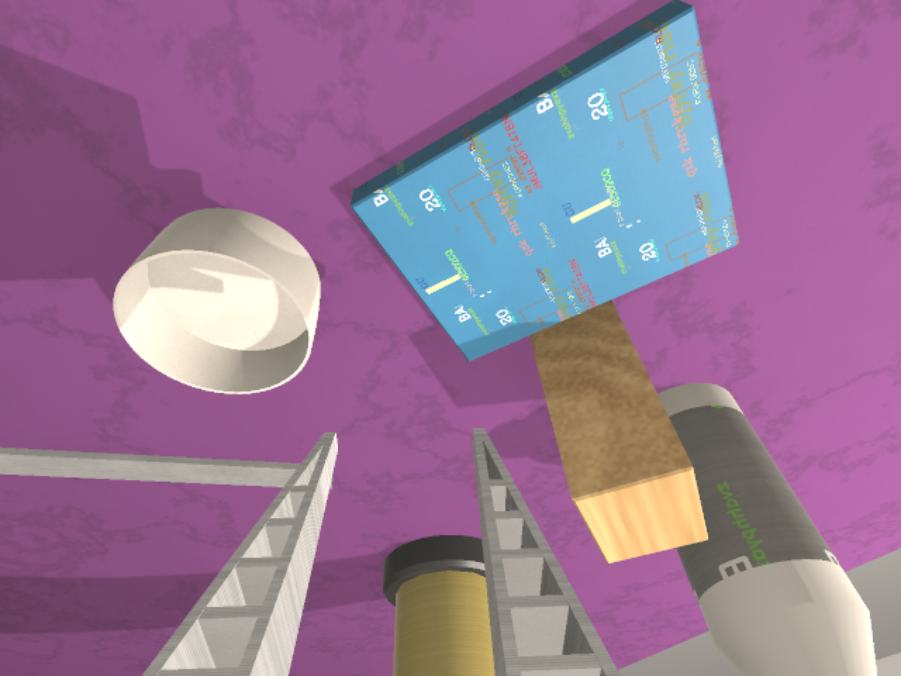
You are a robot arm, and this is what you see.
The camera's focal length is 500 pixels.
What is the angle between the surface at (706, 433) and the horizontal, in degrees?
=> 90
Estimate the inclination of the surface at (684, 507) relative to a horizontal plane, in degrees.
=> 0
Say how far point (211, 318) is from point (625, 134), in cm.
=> 16.5
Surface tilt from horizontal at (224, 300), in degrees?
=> 0
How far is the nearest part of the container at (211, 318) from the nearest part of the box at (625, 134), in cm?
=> 2.9
